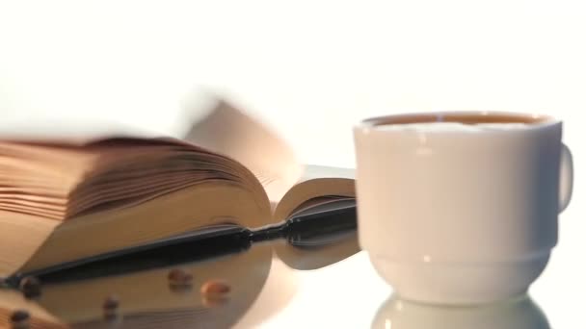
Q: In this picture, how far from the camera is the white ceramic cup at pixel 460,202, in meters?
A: It's roughly 0.486 m from the lens.
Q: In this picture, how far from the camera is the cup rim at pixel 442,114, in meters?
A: It's roughly 0.541 m from the lens.
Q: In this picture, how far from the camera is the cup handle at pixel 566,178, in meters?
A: It's roughly 0.514 m from the lens.
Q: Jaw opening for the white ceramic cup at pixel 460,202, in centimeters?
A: It's about 8.1 cm across.
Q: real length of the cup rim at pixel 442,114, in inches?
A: 3.3 in or so.
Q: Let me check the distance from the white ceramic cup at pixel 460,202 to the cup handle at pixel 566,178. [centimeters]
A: I get 5.5 cm.
